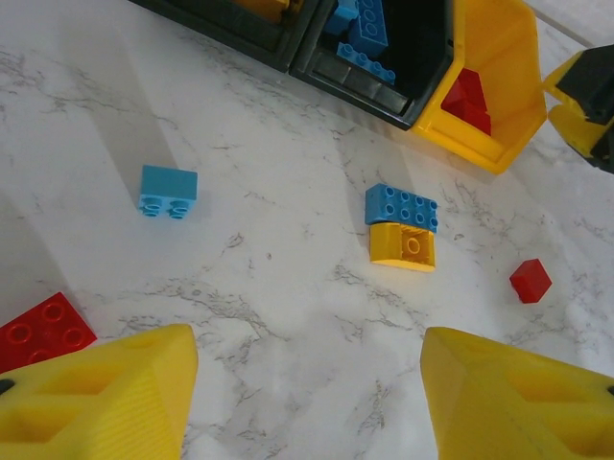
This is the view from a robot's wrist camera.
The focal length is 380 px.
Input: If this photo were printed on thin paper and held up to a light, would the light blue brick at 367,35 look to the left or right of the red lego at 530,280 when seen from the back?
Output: right
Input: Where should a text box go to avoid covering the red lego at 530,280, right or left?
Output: left
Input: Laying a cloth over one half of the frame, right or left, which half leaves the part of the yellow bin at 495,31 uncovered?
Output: left
